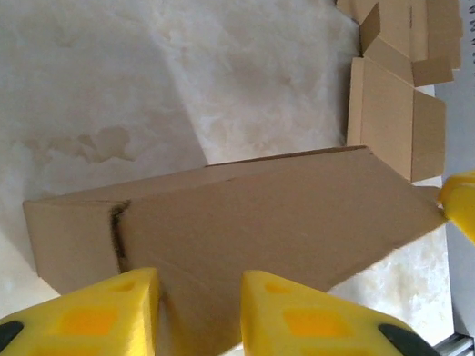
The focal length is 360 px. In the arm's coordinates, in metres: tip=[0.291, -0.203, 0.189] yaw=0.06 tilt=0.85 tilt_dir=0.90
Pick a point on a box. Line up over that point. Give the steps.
Box: at (308, 217)
Going straight down, the gripper lands at: (173, 279)
Error right in the picture ~ 0.067 m
Error up in the picture ~ 0.017 m
Picture right, in the arm's axes = (cos(yaw), sin(yaw)) = (cos(0.06), sin(0.06)) = (0.998, 0.060)
Picture up, in the arm's axes = (-sin(yaw), cos(yaw)) = (-0.060, 0.998)
Move = error right * picture right + error up * picture up = 0.067 * (0.998, 0.060) + 0.017 * (-0.060, 0.998) = (0.066, 0.021) m
Target = tip + move = (0.291, -0.203) + (0.066, 0.021) = (0.357, -0.182) m
Distance to move = sqrt(0.066**2 + 0.021**2) = 0.069 m
Already lined up (within 0.02 m)? 0.069 >= 0.02, so no
